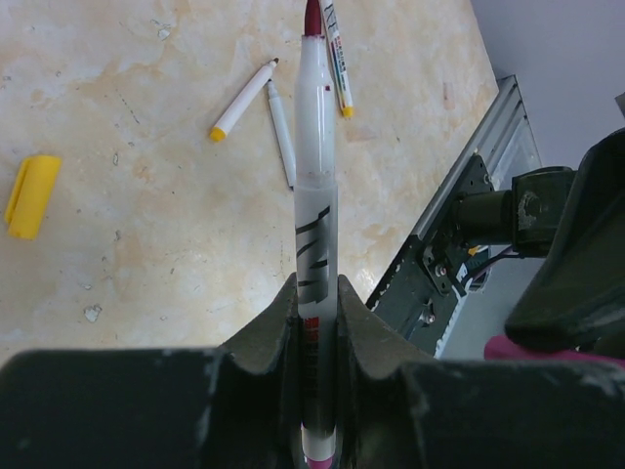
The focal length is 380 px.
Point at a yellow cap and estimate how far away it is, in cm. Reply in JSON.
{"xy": [35, 180], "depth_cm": 18.0}
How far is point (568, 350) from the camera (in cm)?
7.2
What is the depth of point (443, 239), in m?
0.44
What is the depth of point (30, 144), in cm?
18.7
